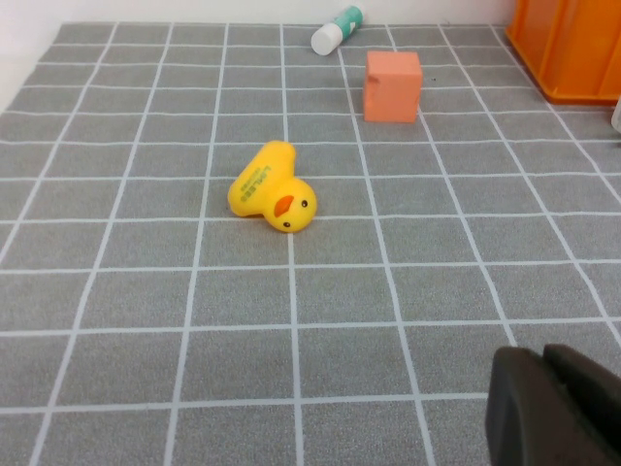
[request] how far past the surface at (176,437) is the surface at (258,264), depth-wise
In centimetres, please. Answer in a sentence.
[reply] The surface at (258,264) is farther from the camera than the surface at (176,437) by 7.4 cm.
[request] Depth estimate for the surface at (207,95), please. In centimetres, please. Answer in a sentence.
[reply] The surface at (207,95) appears at a camera distance of 44.5 cm.
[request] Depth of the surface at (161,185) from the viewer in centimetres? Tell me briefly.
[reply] The depth at the surface at (161,185) is 35.3 cm.
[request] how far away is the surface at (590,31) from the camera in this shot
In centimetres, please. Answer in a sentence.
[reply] The camera is separated from the surface at (590,31) by 40.5 cm.
